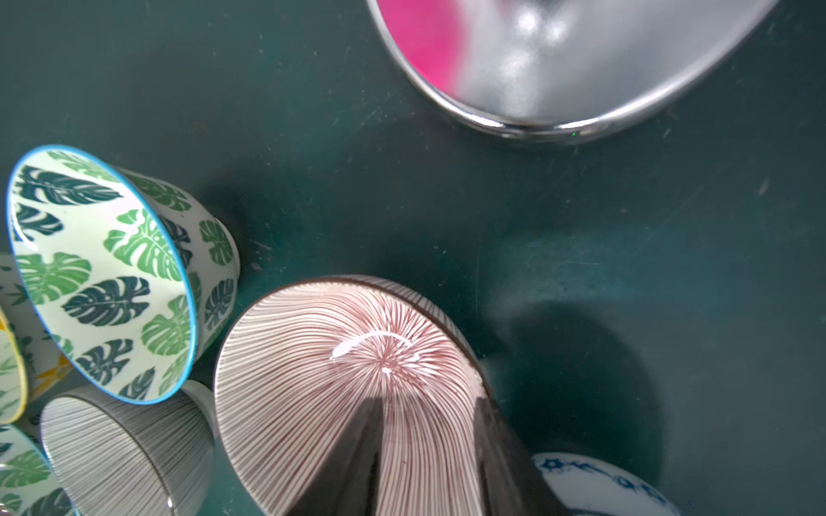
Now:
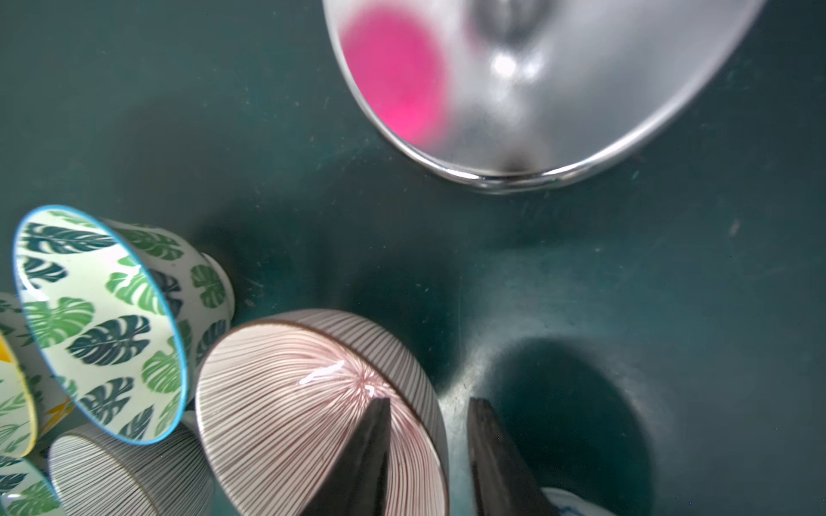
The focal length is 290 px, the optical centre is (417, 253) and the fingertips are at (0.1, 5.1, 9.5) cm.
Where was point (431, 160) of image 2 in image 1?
[456, 106]
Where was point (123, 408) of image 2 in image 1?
[122, 369]
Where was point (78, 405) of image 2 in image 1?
[75, 365]
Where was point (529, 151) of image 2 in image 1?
[557, 100]
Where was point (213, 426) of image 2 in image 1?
[230, 394]
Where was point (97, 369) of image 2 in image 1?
[94, 329]
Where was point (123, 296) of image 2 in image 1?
[121, 256]
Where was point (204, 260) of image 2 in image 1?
[211, 216]
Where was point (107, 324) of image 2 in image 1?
[104, 284]
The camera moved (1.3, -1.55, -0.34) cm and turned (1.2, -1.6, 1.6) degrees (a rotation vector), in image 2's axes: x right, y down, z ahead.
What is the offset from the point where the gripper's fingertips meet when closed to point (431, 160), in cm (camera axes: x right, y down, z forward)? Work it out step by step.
In image 1: (456, 106)
Lens distortion: small
Without the rotation = (456, 106) rotated by (-1.2, 1.6, -1.6) degrees = (460, 112)
Parallax in y = 112 − 160 = -48 px
Pixels from centre = 112 − 253 = -141 px
Depth = (focal length × move down − pixels from centre × move ahead) ÷ parallax = (290 × (-1.55) − (-141) × (-0.34)) ÷ (-48) = (-449.5 − 47.94) ÷ (-48) = -497.44 ÷ (-48) = 10.4 cm
Right of the camera ≈ 0.5 cm
Down from the camera ≈ -3.1 cm
From the fingertips = (right, down, depth) − fingertips = (0.5, -3.1, 10.4) − (0.1, 5.1, 9.5) = (0.4, -8.2, 0.9) cm
Between the fingers? no
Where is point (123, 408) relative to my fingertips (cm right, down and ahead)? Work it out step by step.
In image 1: (122, 369)
Lens distortion: small, but non-square pixels can throw off triangulation
Depth by eye ≈ 16.7 cm
Right of the camera ≈ -17.0 cm
Down from the camera ≈ 8.3 cm
From the fingertips = (right, down, depth) − fingertips = (-17.0, 8.3, 16.7) − (0.1, 5.1, 9.5) = (-17.1, 3.2, 7.2) cm
Between the fingers? no
